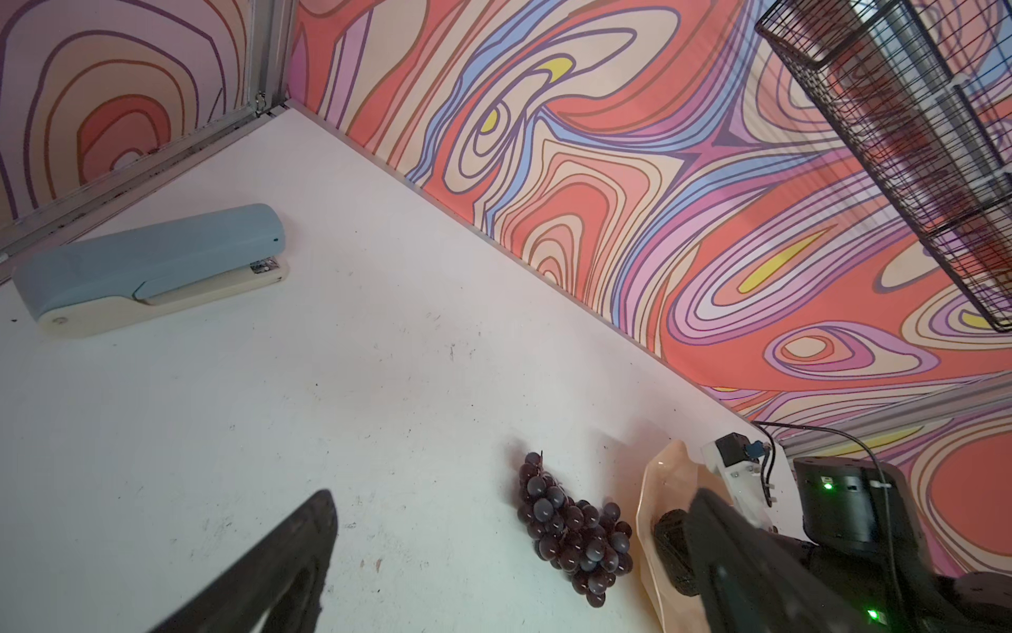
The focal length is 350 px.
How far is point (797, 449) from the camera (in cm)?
83.2
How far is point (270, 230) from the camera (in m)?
0.289
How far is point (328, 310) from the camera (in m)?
0.356
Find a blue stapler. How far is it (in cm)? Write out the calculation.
Pixel: (100, 284)
Edges: (140, 227), (163, 314)
Apparent size = √((163 − 140)² + (314 − 227)²) = 90 px
True size ≈ 6.2 cm
Distance from the camera = focal length × true size ÷ apparent size = 350 × 6.2 ÷ 90 = 24.1 cm
